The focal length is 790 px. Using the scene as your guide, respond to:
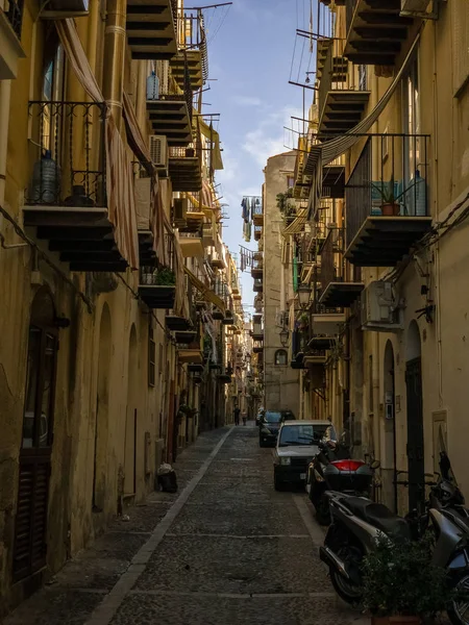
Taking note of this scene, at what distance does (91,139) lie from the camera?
10.4m

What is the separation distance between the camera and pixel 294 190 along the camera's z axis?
79.2 feet

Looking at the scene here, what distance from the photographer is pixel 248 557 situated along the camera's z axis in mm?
10812

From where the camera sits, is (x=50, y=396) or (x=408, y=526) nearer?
(x=408, y=526)

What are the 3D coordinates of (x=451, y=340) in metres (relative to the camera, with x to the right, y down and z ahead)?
(2.62, 0.33, 9.55)

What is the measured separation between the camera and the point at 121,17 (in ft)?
37.8

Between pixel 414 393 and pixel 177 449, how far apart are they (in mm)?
20123

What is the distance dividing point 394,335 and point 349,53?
463 centimetres

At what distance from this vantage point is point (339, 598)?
836 centimetres

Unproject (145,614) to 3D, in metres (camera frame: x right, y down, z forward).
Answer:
(-0.87, 2.95, 7.75)

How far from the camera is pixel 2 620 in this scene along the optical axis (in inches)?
284

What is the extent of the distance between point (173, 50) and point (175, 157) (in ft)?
21.1

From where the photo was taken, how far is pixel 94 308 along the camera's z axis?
1155 cm

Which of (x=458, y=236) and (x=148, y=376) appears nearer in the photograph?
(x=458, y=236)

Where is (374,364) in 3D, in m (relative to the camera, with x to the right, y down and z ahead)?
(2.74, 1.01, 15.47)

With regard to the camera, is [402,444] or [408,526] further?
[402,444]

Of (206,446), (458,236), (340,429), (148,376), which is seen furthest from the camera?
(206,446)

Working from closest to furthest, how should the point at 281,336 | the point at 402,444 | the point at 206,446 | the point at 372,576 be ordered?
the point at 372,576 → the point at 402,444 → the point at 206,446 → the point at 281,336

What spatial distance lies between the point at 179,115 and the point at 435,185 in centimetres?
871

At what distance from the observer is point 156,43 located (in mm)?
14039

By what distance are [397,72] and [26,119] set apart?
7030mm

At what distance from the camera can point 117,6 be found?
37.6 feet

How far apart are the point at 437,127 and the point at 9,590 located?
7.54m
